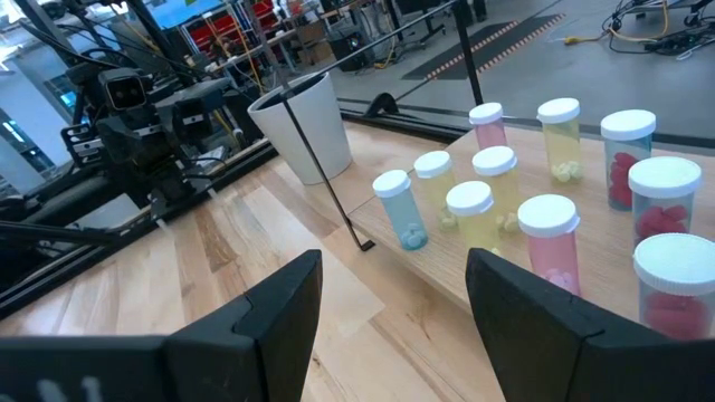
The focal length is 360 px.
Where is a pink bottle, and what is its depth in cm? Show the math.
Position in the image: (485, 115)
Edge pixels: (475, 127), (502, 123)
Size in the image = sqrt((502 - 475)^2 + (127 - 123)^2) = 27 px
Actual size ≈ 2.2 cm
Depth = focal length * actual size / size in the image = 360 * 2.2 / 27 = 29.3 cm
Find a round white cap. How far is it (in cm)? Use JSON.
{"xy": [547, 213], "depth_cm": 18.2}
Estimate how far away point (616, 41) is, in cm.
250.4
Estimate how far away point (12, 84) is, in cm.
329.2
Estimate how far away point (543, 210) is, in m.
0.185
